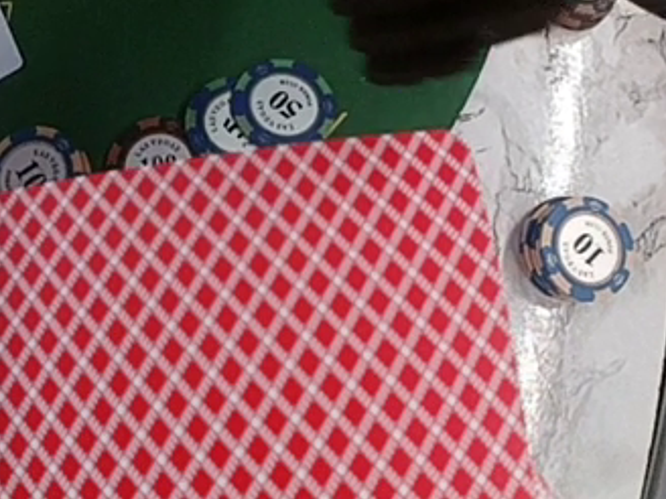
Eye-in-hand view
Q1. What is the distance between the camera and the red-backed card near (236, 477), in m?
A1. 0.061 metres from the camera.

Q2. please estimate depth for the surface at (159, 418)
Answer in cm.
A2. That's 6.3 centimetres.

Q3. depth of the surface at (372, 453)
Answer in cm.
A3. Close to 6.3 centimetres.

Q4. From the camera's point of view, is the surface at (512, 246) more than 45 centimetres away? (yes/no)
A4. no

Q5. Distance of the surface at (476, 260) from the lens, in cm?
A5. Roughly 7.1 centimetres.

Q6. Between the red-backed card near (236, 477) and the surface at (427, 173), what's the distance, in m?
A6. 0.038 metres or so.

